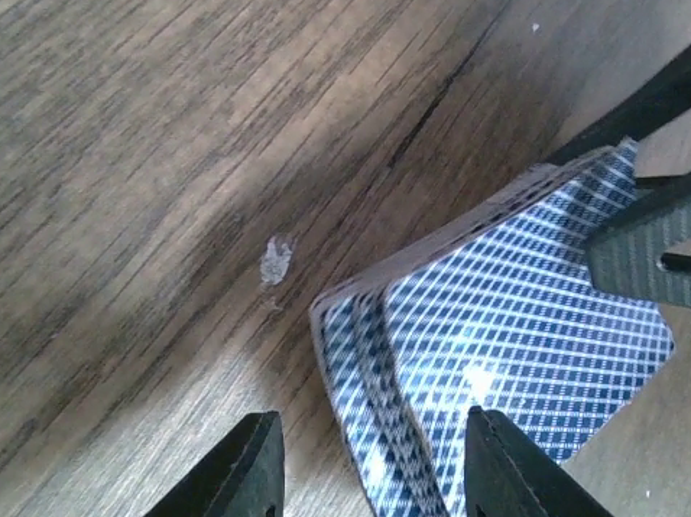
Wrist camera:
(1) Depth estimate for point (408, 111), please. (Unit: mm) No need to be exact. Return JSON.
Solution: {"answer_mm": 138}
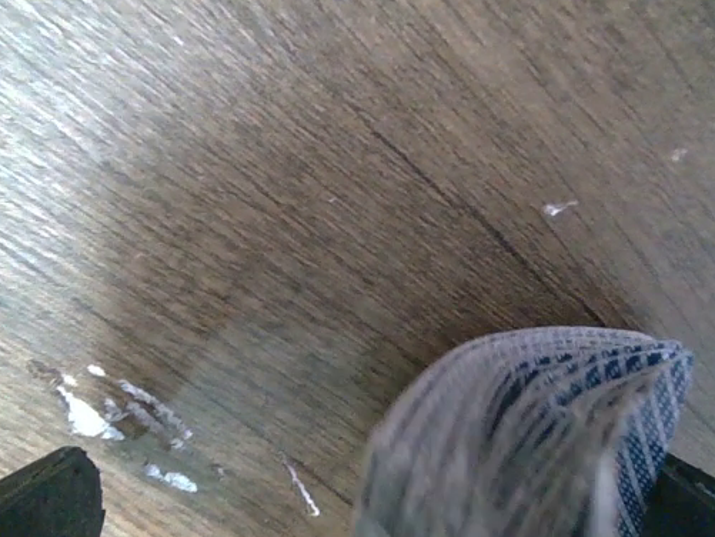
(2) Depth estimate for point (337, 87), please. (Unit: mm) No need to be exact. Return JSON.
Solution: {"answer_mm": 74}
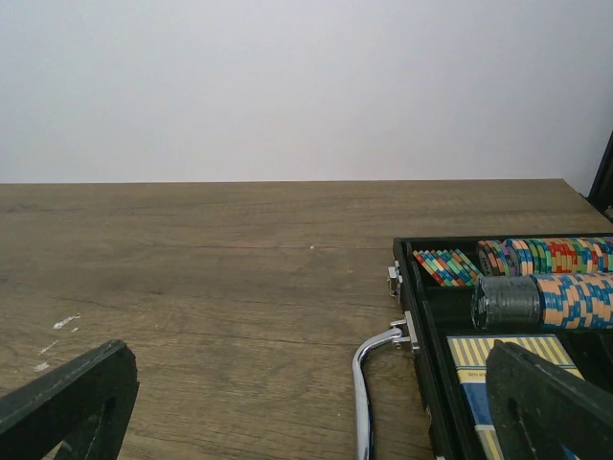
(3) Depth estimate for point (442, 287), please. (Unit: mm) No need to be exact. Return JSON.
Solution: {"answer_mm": 268}
